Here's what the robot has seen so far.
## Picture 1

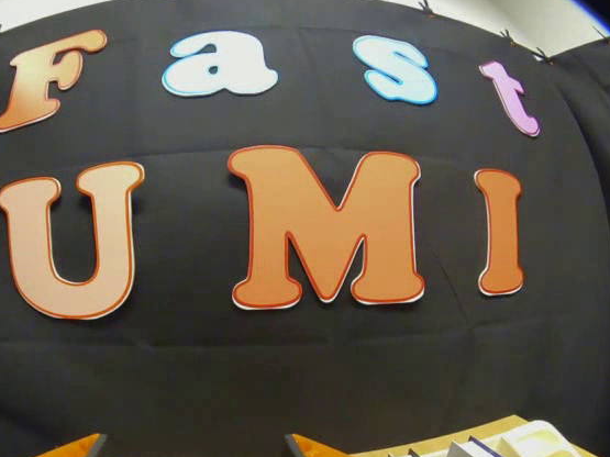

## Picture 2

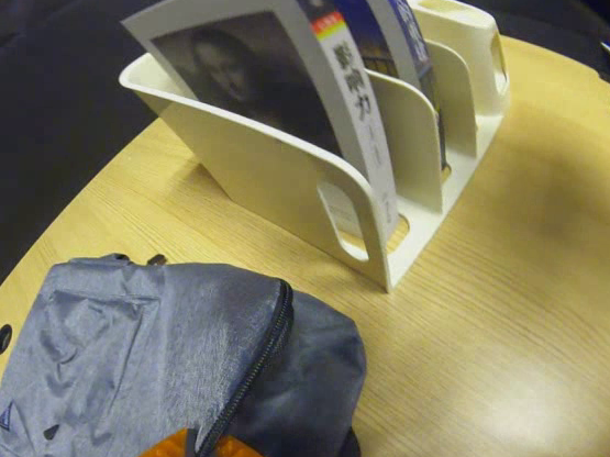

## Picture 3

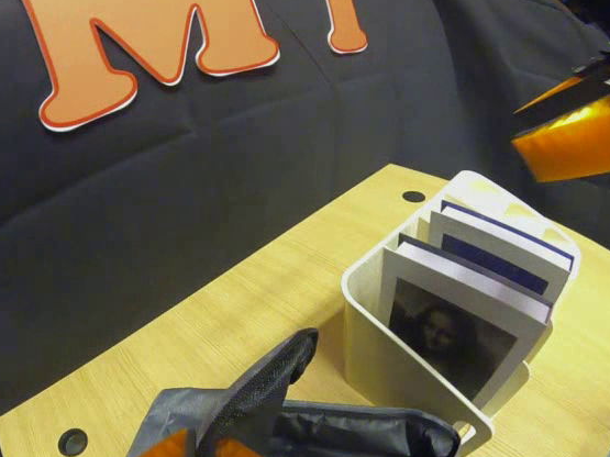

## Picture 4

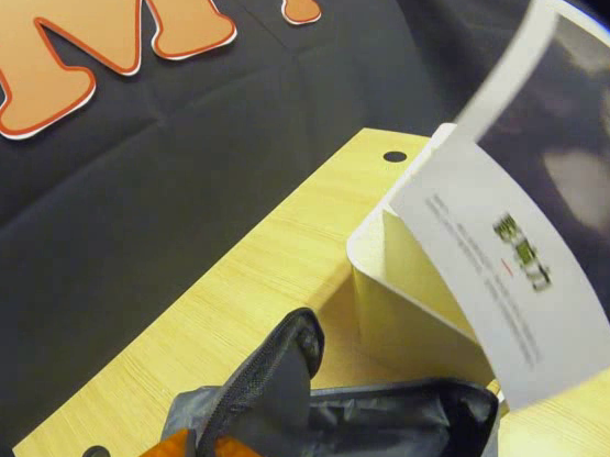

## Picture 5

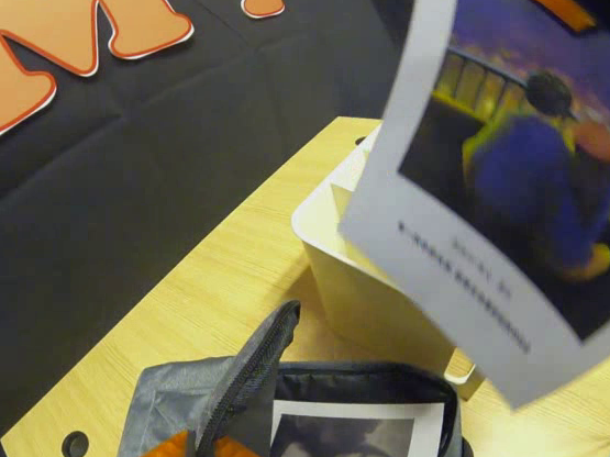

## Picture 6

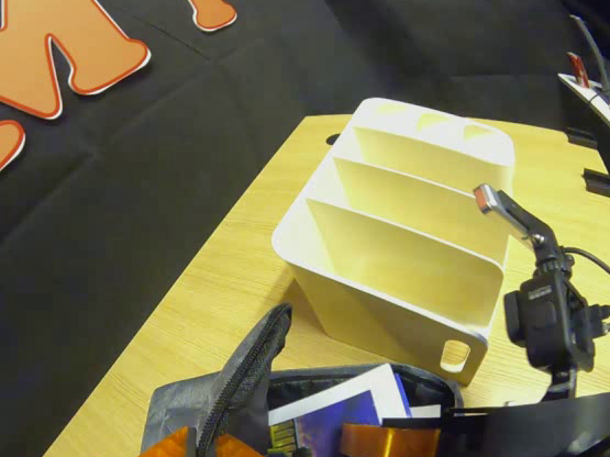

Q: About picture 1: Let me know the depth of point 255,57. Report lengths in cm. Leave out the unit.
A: 61.4
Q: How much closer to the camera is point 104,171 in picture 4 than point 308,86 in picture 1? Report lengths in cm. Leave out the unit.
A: 25.7
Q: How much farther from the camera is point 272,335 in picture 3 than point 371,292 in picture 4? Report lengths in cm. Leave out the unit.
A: 17.7
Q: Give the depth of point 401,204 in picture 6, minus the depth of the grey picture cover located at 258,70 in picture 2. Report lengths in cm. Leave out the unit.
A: 27.9
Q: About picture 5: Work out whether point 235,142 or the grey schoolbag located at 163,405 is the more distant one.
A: point 235,142
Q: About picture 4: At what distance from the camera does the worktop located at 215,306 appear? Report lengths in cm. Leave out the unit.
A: 55.1
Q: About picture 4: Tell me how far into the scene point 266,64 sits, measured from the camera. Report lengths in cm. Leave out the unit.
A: 56.5
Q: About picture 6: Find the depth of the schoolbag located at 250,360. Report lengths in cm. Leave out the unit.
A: 13.8
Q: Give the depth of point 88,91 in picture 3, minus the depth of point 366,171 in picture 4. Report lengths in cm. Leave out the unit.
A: -49.5
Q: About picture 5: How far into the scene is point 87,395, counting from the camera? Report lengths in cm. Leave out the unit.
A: 40.6
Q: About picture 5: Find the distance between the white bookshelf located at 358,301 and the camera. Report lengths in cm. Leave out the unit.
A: 36.2
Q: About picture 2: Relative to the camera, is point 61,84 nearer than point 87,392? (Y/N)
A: N.
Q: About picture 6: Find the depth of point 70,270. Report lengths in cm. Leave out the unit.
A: 40.7
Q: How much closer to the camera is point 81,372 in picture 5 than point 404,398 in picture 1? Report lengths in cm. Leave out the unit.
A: 23.9
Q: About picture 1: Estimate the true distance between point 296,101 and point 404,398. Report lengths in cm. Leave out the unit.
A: 71.4
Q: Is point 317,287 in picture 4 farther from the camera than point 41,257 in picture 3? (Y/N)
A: Y.
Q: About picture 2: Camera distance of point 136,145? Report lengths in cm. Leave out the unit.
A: 55.7
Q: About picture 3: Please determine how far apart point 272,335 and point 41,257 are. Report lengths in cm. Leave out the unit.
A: 36.7
